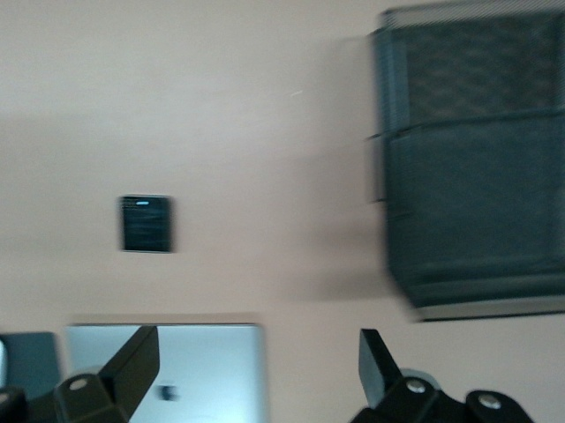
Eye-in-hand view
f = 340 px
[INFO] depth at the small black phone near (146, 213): 50.0 centimetres
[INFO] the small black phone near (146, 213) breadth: 7.4 centimetres
